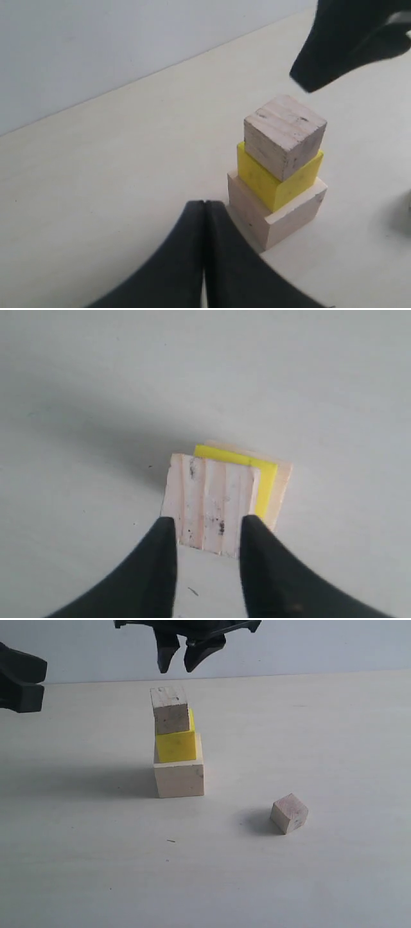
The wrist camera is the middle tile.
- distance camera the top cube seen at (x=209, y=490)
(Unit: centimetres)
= 17.7
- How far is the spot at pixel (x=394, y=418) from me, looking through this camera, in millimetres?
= 334
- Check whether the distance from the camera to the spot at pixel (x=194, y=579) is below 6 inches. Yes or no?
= no
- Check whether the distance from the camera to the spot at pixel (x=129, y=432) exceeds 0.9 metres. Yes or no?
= no
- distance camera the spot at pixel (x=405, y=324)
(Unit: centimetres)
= 33.7
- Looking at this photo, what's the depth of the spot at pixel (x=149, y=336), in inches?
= 15.7
